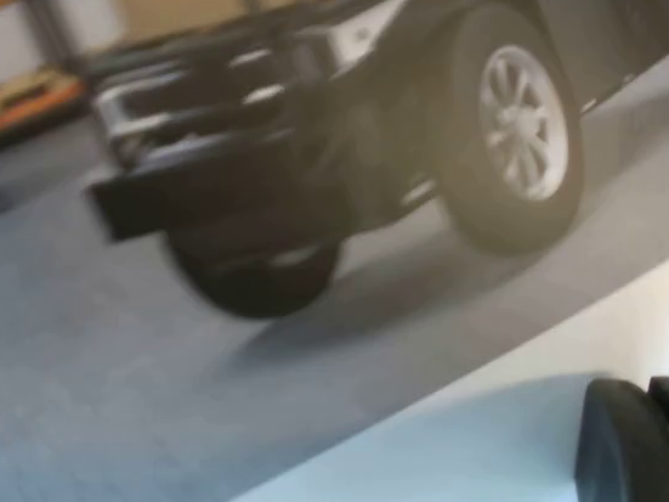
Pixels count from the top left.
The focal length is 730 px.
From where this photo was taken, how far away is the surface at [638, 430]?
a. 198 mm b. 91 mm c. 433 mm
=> b.
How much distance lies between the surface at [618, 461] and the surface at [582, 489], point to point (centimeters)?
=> 2.6 cm.
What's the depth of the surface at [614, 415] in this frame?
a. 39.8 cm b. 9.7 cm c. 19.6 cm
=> b.
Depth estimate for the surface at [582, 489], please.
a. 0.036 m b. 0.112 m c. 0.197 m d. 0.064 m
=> b.
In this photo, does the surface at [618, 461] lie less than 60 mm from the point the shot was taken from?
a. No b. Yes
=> a.
